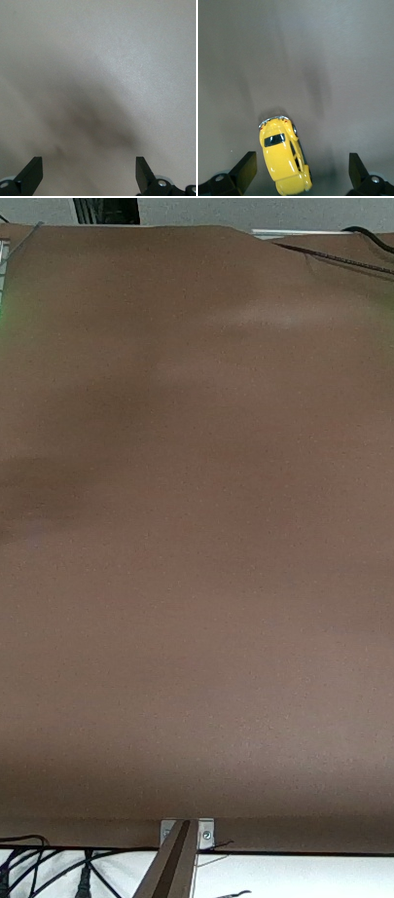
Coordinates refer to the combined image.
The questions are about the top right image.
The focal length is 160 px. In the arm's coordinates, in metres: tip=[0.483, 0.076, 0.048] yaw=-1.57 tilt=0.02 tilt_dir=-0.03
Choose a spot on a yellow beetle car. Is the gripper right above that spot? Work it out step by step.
Yellow beetle car: at (284, 157)
Spot straight below the gripper: (306, 137)
Error right in the image ≈ -0.025 m
Error up in the image ≈ -0.012 m
Image right, in the arm's axes = (cos(yaw), sin(yaw)) = (cos(-1.57), sin(-1.57)) = (0.001, -1.000)
Image up, in the arm's axes = (-sin(yaw), cos(yaw)) = (1.000, 0.001)
Move = error right * image right + error up * image up = -0.025 * (0.001, -1.000) + (-0.012) * (1.000, 0.001) = (-0.012, 0.025) m
New position = tip + move = (0.483, 0.076) + (-0.012, 0.025) = (0.471, 0.101) m
Distance to move = sqrt((-0.012)^2 + 0.025^2) = 0.028 m
Lined up (within 0.02 m)? 0.028 >= 0.02, so no
